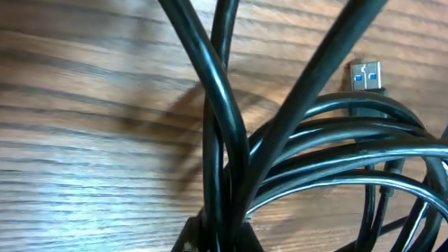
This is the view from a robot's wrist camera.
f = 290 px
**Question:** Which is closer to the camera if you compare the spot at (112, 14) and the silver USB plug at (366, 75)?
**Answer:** Going with the spot at (112, 14).

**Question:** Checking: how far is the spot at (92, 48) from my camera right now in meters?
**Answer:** Roughly 0.088 m.

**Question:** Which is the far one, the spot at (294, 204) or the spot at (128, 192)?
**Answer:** The spot at (294, 204) is more distant.

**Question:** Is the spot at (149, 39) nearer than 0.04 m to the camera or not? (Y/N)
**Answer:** N

